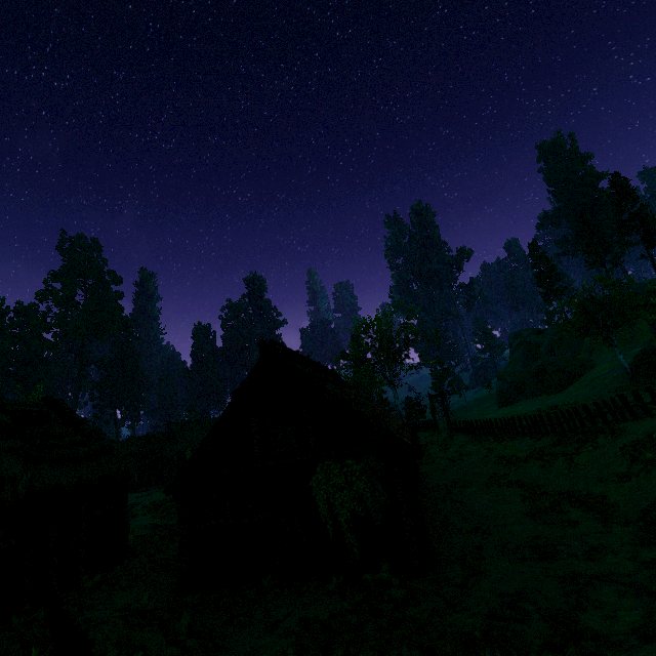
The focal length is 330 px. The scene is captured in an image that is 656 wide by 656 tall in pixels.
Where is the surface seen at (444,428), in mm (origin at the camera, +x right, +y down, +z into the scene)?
(11993, 10408, 33812)

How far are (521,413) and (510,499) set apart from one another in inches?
836

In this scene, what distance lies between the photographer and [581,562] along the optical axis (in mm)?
8688

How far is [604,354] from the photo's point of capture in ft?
143

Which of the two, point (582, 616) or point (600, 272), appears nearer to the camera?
point (582, 616)

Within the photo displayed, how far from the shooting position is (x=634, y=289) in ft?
143

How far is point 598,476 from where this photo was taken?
13688 millimetres

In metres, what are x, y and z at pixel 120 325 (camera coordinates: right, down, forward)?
(-47.14, -0.58, 74.50)

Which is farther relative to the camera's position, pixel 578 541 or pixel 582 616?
pixel 578 541

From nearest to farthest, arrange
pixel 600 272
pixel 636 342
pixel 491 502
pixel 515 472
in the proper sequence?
pixel 491 502 < pixel 515 472 < pixel 636 342 < pixel 600 272

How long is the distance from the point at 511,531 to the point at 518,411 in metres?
30.6

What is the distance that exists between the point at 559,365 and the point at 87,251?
9810 cm

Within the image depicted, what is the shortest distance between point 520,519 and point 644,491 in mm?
4069

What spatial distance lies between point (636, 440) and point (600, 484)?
2.32 meters

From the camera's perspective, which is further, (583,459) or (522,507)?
(583,459)

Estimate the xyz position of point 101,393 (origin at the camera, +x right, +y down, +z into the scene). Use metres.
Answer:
(-48.79, 14.05, 70.81)

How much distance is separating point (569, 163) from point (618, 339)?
1941 inches

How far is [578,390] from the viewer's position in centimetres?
3722

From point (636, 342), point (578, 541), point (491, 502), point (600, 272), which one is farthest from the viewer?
point (600, 272)

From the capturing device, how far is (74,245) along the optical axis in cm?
7506

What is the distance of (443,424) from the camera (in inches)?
2131

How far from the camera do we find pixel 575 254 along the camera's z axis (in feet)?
235

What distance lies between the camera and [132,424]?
79.2 metres
